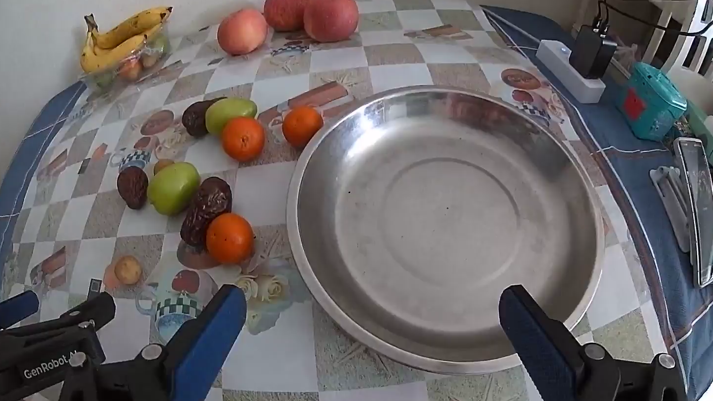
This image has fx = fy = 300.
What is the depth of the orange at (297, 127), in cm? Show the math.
Physical span ≈ 3.6 cm
Endpoints: (287, 140), (314, 108)
Span in pixels = √((314 − 287)² + (140 − 108)²) = 42 px
Distance = focal length × physical span / span in pixels = 300 × 3.6 / 42 = 25.7 cm
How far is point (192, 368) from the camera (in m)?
0.06
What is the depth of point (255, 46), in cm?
36.4
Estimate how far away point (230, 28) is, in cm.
33.0
